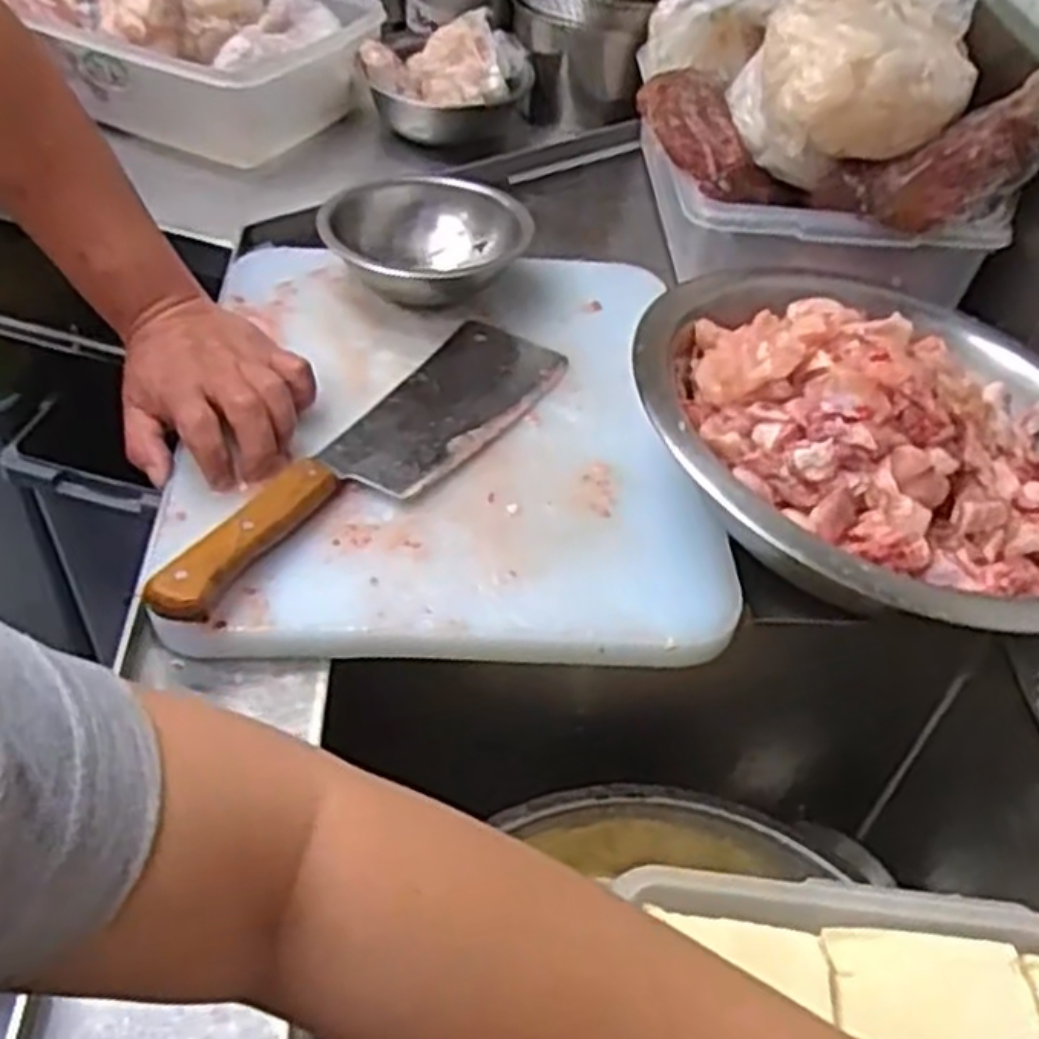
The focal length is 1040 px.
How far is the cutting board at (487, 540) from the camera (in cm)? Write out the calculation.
Opposite edges: (151, 616), (740, 616)
True size: about 39.8 cm
Size in the image = 740 - 151 = 589 px
Distance from the camera = focal length * true size / size in the image = 1040 * 39.8 / 589 = 70.3 cm
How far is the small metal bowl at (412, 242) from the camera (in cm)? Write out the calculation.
Opposite edges: (317, 231), (534, 231)
True size: about 16.4 cm
Size in the image = 534 - 317 = 217 px
Distance from the camera = focal length * true size / size in the image = 1040 * 16.4 / 217 = 78.6 cm
